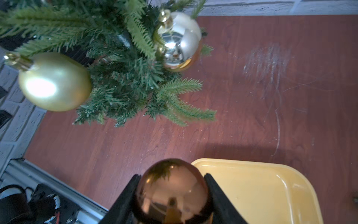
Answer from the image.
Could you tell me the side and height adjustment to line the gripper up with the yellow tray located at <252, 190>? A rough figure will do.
right 19 centimeters / down 21 centimeters

